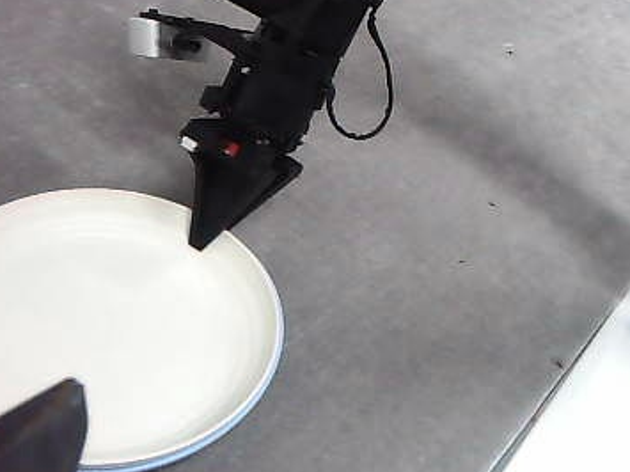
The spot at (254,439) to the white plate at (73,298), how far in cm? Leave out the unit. 14.6
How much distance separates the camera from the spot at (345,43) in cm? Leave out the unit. 50.9
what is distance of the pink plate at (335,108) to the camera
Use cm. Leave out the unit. not visible
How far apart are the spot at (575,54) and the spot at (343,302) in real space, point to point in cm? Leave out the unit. 48.5
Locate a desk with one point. (519,132)
